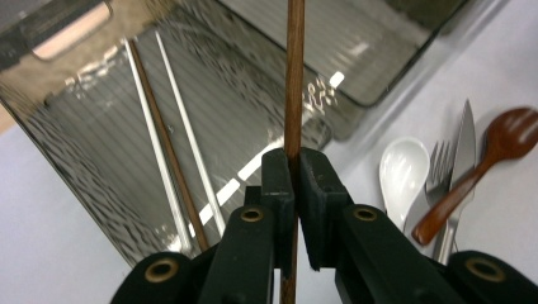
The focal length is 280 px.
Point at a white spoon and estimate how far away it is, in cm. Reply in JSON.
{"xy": [404, 166], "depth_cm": 24.6}
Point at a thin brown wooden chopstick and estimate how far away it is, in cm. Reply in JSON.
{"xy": [154, 108], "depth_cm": 28.1}
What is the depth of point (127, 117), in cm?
28.1
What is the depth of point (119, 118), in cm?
28.1
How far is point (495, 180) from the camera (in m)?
0.26
